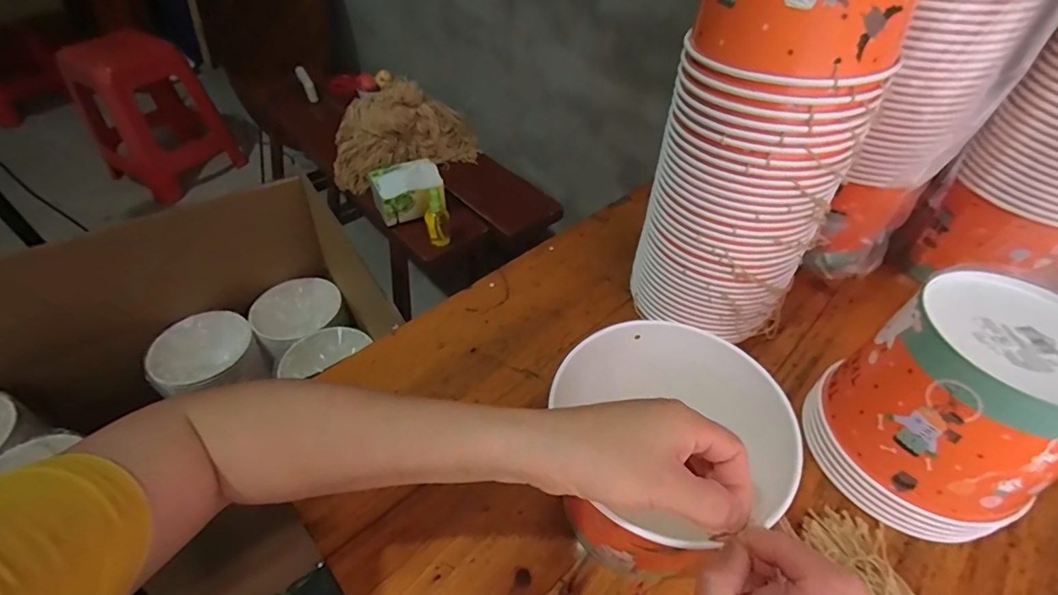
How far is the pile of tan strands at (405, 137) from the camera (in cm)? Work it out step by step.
Opposite edges: (334, 180), (476, 140)
Real span ≈ 34.7 cm
Apparent span = sqrt((476 - 334)^2 + (180 - 140)^2) = 148 px
Focal length ≈ 480 px
Depth = focal length * real span / apparent span = 480 * 34.7 / 148 = 112.5 cm
